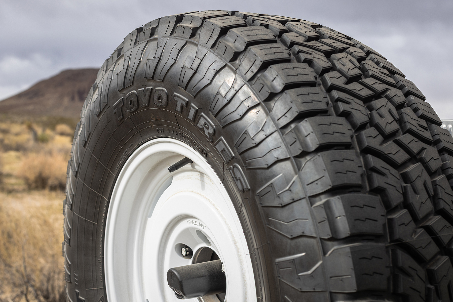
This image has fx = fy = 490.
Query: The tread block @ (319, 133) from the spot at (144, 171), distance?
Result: 27.6 centimetres
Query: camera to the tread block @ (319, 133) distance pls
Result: 59.2 centimetres
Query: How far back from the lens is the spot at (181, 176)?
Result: 71.1 centimetres
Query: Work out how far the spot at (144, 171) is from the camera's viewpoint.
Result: 73.0 centimetres
